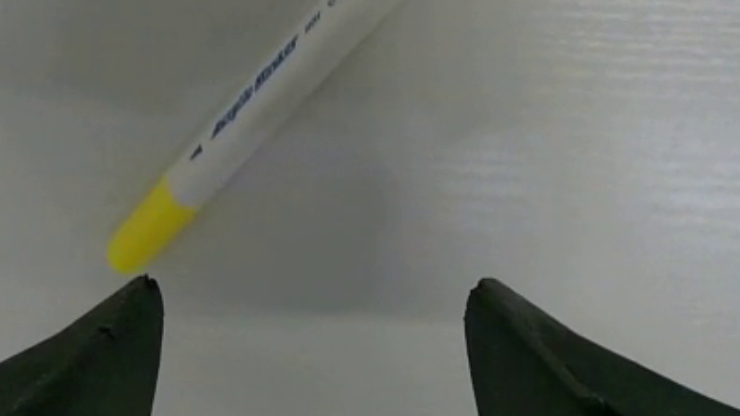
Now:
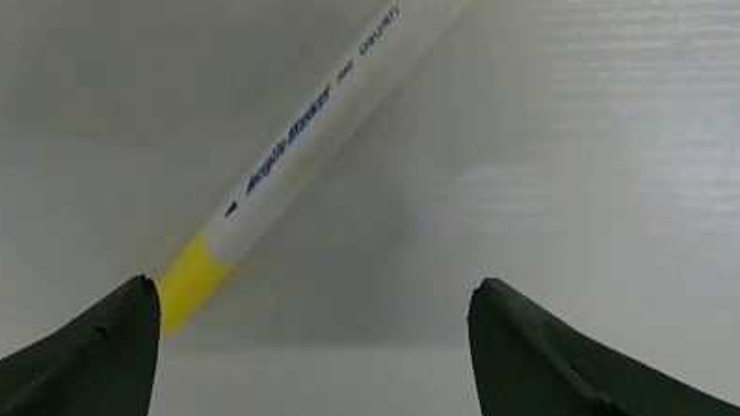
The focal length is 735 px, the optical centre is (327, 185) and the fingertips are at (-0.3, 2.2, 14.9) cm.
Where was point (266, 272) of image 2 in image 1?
[229, 218]
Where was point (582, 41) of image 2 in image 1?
[545, 9]
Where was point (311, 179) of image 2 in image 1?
[278, 126]
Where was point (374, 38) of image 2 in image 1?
out of view
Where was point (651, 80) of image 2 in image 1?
[609, 51]
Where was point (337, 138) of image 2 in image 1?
[304, 87]
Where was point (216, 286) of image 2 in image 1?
[181, 229]
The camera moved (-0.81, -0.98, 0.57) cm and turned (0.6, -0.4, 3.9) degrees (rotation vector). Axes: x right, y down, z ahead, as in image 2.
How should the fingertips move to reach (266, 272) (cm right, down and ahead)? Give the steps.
Same point in image 1: (229, 218)
Lens distortion: small
Corrected for the turn = (229, 218) rotated by (-0.6, 0.4, -3.9) degrees = (237, 232)
Disparity in y = 232 - 272 = -40 px
Pixels from centre = 232 - 185 = 47 px
Depth = (focal length * move down - pixels from centre * move ahead) / disparity = (735 * (-0.98) - 47 * 0.57) / (-40) = (-720.3 - 26.79) / (-40) = -747.09 / (-40) = 18.7 cm
Right of the camera = (x - centre x) * depth / focal length = (266 - 327) * 18.7 / 735 = -1.6 cm
Down from the camera = (y - centre y) * depth / focal length = (272 - 185) * 18.7 / 735 = 2.2 cm
From the fingertips = (right, down, depth) - fingertips = (-1.6, 2.2, 18.7) - (-0.3, 2.2, 14.9) = (-1.3, 0.0, 3.8) cm
If I closed now, would that point be between the fingertips? no
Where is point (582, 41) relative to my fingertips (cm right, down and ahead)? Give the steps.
Same point in image 1: (545, 9)
Lens distortion: small
Corrected for the turn = (545, 9) rotated by (-0.6, 0.4, -3.9) degrees = (538, 2)
Disparity in x = 538 - 582 = -44 px
Pixels from centre = 538 - 327 = 211 px
Depth = (focal length * move right - pixels from centre * move ahead) / disparity = (735 * (-0.81) - 211 * 0.57) / (-44) = (-595.35 - 120.27) / (-44) = -715.62 / (-44) = 16.3 cm
Right of the camera = (x - centre x) * depth / focal length = (582 - 327) * 16.3 / 735 = 5.7 cm
Down from the camera = (y - centre y) * depth / focal length = (41 - 185) * 16.3 / 735 = -3.2 cm
From the fingertips = (right, down, depth) - fingertips = (5.7, -3.2, 16.3) - (-0.3, 2.2, 14.9) = (6.0, -5.4, 1.4) cm
If I closed now, would that point be between the fingertips? no
